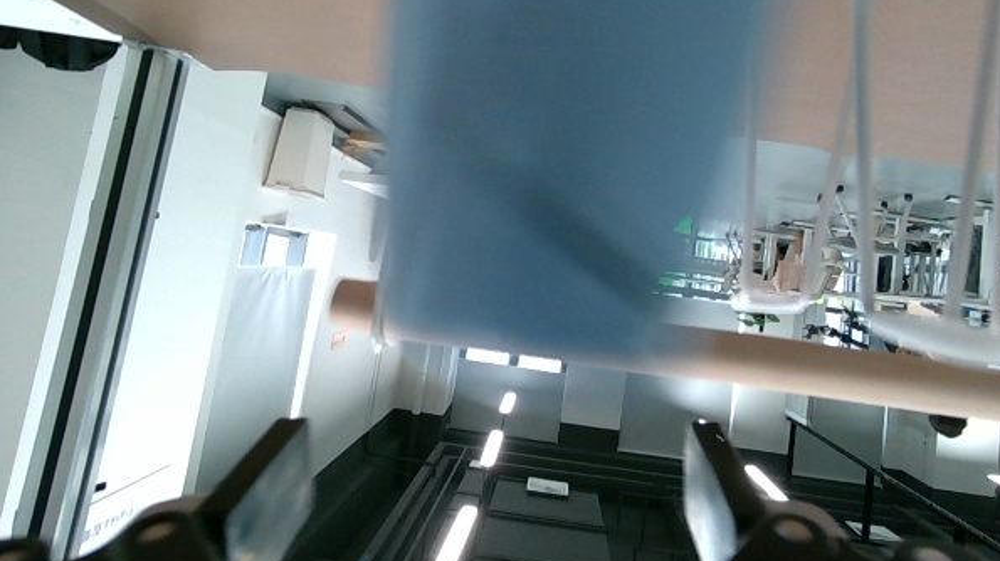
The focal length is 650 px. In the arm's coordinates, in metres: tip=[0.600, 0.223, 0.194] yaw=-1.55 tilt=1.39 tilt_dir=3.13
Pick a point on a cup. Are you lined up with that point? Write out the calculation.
Cup: at (572, 61)
Where the gripper would land if lowered straight down: above the image
Error right in the image: about 0.004 m
Error up in the image: about 0.047 m (measured in the arm's xy plane; from this camera angle, the point appears below the landing spot)
Image right, in the arm's axes = (cos(yaw), sin(yaw)) = (cos(-1.55), sin(-1.55)) = (0.021, -1.000)
Image up, in the arm's axes = (-sin(yaw), cos(yaw)) = (1.000, 0.021)
Move = error right * image right + error up * image up = 0.004 * (0.021, -1.000) + 0.047 * (1.000, 0.021) = (0.047, -0.003) m
New position = tip + move = (0.600, 0.223) + (0.047, -0.003) = (0.647, 0.220) m
Length of the move = sqrt(0.047^2 + (-0.003)^2) = 0.047 m
Lined up (within 0.02 m)? 0.047 >= 0.02, so no
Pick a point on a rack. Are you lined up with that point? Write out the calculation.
Rack: at (943, 115)
Where the gripper would land if lowered straight down: above the image
Error right in the image: about 0.269 m
Error up in the image: about -0.284 m
Image right, in the arm's axes = (cos(yaw), sin(yaw)) = (cos(-1.55), sin(-1.55)) = (0.021, -1.000)
Image up, in the arm's axes = (-sin(yaw), cos(yaw)) = (1.000, 0.021)
Move = error right * image right + error up * image up = 0.269 * (0.021, -1.000) + (-0.284) * (1.000, 0.021) = (-0.278, -0.275) m
New position = tip + move = (0.600, 0.223) + (-0.278, -0.275) = (0.322, -0.052) m
Length of the move = sqrt((-0.278)^2 + (-0.275)^2) = 0.391 m
Lined up (within 0.02 m)? 0.391 >= 0.02, so no
